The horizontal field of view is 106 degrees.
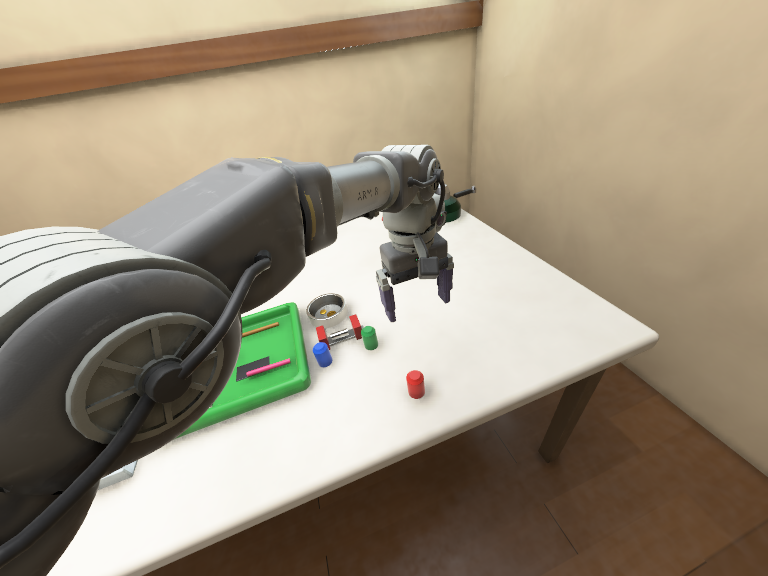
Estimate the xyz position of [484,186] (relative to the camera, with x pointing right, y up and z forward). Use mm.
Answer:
(678, 685, 1965)

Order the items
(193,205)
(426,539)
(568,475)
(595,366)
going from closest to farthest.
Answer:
(193,205)
(595,366)
(426,539)
(568,475)

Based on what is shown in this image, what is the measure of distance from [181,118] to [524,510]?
7.162 ft

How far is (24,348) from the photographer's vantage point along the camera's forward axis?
0.09 meters

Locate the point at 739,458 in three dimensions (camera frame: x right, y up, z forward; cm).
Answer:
(126.7, -60.8, 103.8)

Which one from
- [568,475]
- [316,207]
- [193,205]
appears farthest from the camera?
[568,475]

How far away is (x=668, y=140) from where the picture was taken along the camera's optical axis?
0.96 meters

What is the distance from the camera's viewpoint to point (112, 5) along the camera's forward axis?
1.14 metres

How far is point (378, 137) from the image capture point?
173.4 cm

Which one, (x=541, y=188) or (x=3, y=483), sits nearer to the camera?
(x=3, y=483)

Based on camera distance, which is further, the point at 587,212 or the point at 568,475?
the point at 587,212

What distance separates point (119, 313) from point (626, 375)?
5.799 feet

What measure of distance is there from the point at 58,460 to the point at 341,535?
122.1cm

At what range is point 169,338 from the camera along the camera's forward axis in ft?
0.40

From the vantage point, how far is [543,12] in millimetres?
1222

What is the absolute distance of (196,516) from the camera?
493mm

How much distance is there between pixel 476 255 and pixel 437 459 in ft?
2.71

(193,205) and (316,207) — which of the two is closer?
(193,205)

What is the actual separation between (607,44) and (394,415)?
1.44 metres

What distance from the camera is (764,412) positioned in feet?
3.09

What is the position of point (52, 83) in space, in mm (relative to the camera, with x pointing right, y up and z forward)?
(-1334, 823, 1172)

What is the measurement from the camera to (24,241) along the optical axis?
0.404 ft

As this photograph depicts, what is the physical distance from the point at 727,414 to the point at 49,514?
1.68 metres
